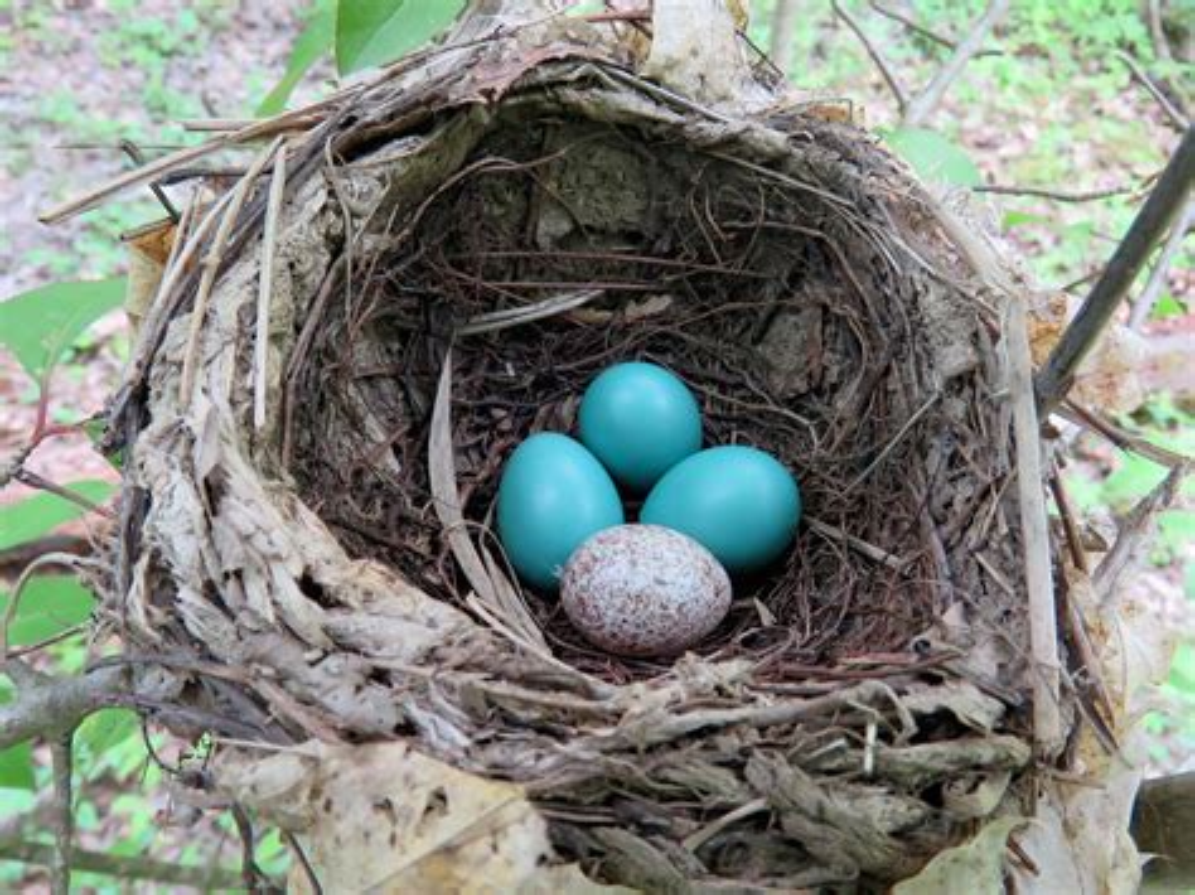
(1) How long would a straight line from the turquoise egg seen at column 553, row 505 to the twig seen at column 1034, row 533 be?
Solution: 7.6 cm
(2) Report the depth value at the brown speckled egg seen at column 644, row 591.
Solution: 23.0 cm
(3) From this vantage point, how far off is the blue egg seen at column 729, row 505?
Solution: 24.6 cm
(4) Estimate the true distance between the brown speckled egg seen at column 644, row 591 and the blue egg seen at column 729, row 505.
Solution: 2.2 cm
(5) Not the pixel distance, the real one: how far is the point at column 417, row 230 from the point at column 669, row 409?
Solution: 4.3 cm
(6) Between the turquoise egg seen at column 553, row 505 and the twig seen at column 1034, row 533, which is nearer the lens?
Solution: the twig
